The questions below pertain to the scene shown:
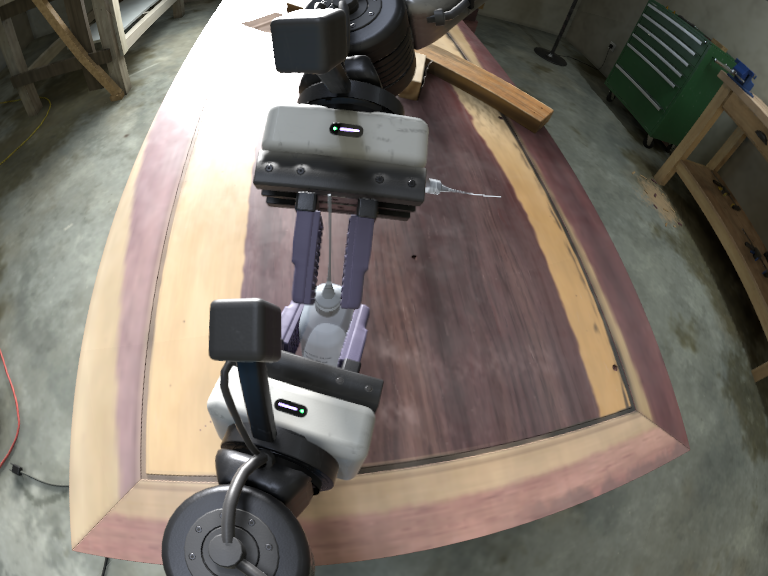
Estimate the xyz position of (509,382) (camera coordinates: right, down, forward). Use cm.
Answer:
(11.4, 8.6, 32.9)

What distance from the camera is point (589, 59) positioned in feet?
9.842

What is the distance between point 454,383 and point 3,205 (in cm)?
209.3

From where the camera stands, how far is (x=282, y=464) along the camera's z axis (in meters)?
0.176

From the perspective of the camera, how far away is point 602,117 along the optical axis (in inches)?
90.06

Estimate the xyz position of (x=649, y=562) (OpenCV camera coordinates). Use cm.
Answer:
(91.1, 94.2, 84.9)

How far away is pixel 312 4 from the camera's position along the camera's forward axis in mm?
202

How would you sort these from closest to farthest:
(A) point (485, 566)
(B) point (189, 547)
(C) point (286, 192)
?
(B) point (189, 547) < (C) point (286, 192) < (A) point (485, 566)

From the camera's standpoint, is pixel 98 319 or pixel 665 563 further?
pixel 665 563

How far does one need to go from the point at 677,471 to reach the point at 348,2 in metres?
1.660

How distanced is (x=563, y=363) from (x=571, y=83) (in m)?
3.049

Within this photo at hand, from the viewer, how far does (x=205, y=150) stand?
0.421 m

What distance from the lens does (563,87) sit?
241.2 centimetres

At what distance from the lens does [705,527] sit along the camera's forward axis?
91.4 cm

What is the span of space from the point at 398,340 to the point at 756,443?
82.86 inches

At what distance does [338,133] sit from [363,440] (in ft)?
0.555

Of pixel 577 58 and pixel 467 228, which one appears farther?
pixel 577 58

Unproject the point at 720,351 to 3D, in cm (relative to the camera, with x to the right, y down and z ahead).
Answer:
(166.9, 31.5, 136.6)

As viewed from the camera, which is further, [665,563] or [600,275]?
[665,563]

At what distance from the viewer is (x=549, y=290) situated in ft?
1.283

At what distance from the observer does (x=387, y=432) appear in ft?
0.953

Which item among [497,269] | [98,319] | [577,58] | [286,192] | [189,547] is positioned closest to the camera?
[189,547]

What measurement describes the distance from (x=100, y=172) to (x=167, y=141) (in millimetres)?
1360
